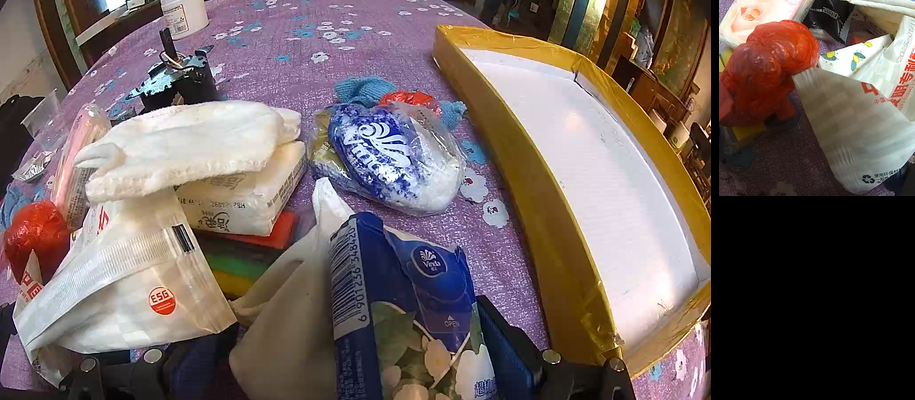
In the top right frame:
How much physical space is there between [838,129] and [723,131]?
0.084 meters

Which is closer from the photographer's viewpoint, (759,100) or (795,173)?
(759,100)

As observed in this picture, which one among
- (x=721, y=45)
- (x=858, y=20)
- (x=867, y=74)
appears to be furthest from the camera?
(x=858, y=20)

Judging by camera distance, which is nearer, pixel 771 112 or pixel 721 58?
pixel 771 112

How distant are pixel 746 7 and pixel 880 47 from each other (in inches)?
3.76

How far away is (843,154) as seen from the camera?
70 mm

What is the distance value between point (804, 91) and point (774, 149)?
59mm

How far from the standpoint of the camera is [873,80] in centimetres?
8.8

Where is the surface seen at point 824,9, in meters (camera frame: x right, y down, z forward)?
(0.008, -0.071, 0.119)

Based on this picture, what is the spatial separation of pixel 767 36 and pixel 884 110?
0.195 ft

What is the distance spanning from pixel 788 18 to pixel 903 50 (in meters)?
0.077

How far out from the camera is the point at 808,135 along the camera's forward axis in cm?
11.4

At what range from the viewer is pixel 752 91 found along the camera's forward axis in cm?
7.0

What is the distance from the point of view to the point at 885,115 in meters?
0.059

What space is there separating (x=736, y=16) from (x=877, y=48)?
0.099 metres

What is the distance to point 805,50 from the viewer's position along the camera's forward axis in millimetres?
73

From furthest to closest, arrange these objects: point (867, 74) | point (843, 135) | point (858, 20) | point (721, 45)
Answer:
point (858, 20) > point (721, 45) > point (867, 74) > point (843, 135)

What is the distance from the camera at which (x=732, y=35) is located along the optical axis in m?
0.092

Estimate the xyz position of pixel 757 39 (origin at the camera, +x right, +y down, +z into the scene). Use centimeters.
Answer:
(-2.7, -2.7, 6.8)

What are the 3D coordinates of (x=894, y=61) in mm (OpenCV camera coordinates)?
(48, -21, 91)

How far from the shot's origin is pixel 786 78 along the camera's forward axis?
0.242ft

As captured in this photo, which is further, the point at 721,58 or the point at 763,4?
the point at 721,58

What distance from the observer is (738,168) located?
0.315 ft
